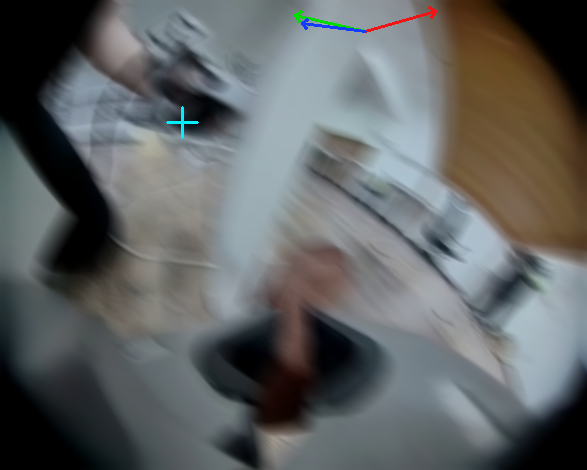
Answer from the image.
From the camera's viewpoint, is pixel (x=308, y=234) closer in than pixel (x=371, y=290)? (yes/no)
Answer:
No.
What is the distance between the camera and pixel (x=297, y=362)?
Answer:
3.0 in.
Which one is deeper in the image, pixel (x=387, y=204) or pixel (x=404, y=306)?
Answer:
Pixel (x=387, y=204).
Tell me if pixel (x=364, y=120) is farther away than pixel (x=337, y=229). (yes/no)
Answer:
Yes.
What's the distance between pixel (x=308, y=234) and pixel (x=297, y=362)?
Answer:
22.9 in.
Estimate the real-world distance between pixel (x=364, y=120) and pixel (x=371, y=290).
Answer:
166.8 in.
